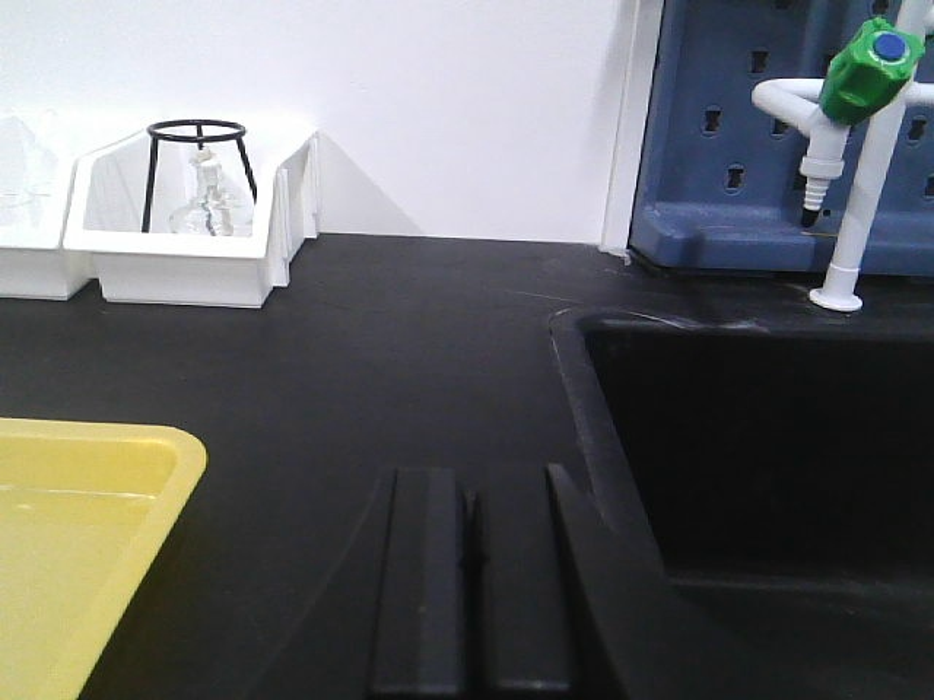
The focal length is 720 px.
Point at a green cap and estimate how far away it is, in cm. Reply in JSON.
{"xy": [861, 88], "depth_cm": 41.0}
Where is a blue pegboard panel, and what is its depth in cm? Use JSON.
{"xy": [730, 131], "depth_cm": 73.1}
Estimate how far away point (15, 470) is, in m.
0.381
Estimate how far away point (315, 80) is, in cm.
73.8
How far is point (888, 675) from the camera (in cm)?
60.3
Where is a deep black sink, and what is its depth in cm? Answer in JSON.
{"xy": [759, 454], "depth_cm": 65.6}
